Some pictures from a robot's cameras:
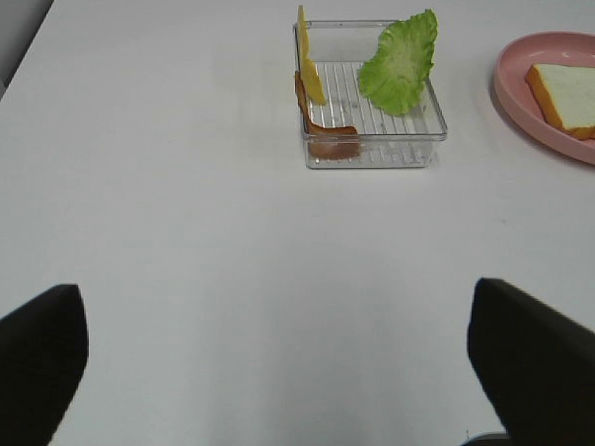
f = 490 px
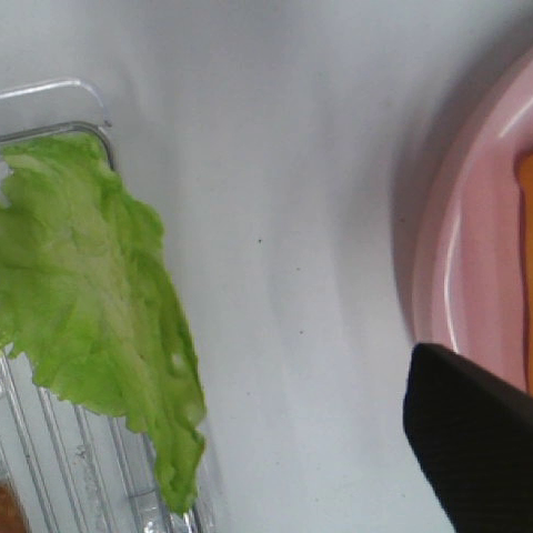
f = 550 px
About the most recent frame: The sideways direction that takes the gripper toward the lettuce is left.
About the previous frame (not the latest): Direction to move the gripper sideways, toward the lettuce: right.
